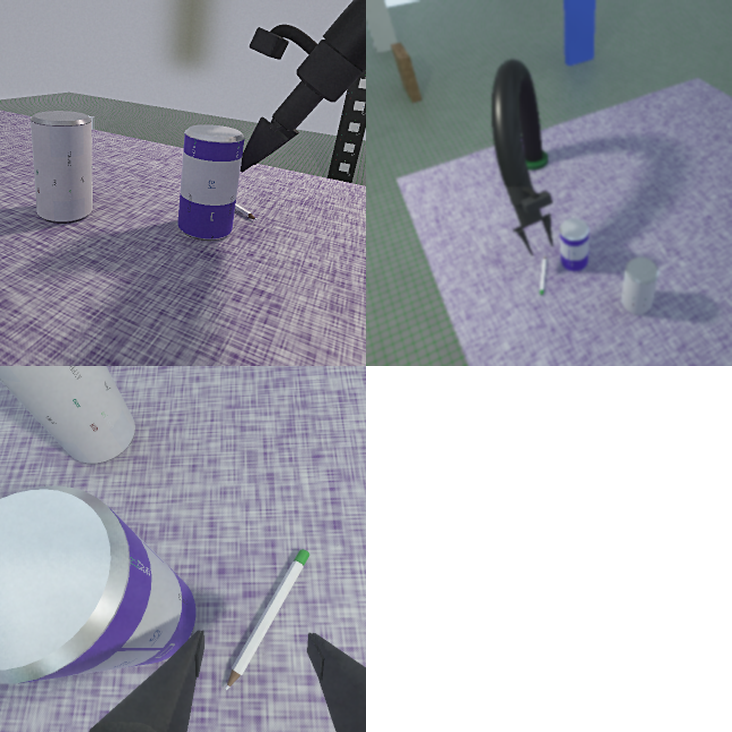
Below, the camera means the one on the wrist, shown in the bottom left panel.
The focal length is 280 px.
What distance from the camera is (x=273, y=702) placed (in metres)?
0.168

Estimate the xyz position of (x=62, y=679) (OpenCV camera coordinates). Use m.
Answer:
(-0.079, 0.091, 0.209)

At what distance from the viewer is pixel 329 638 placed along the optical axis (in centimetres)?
17.2

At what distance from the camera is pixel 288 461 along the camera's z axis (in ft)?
0.737

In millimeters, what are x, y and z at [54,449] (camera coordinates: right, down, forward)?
(-112, -91, 285)

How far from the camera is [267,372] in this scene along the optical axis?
10.35 inches

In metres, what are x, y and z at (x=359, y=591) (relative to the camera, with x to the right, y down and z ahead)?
(0.126, 0.030, 0.177)

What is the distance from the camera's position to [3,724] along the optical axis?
0.684ft

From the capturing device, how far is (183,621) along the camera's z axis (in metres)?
0.164

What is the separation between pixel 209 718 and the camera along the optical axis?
0.175m

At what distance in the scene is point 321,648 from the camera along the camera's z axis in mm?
103

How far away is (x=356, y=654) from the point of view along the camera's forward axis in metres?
0.164
